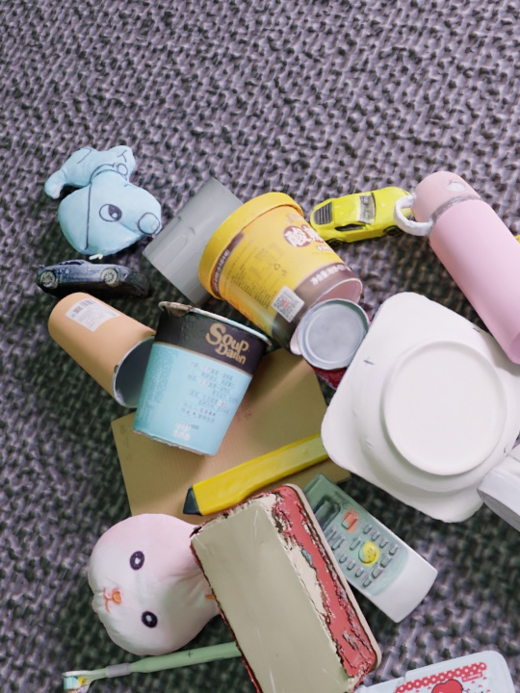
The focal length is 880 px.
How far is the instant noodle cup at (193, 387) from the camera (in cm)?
80.6
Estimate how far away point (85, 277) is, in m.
0.90
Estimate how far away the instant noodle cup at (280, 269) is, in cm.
82.3
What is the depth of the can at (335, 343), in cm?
78.6
